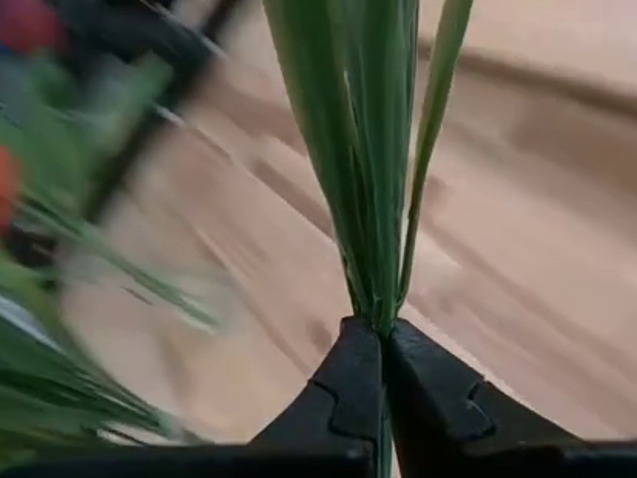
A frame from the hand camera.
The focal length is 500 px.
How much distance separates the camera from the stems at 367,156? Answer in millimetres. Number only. 101
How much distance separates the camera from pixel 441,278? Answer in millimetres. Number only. 346
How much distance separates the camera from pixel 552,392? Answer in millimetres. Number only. 273
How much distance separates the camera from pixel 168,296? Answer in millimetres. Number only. 557
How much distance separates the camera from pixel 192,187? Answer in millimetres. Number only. 611
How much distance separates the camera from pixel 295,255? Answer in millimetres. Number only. 451
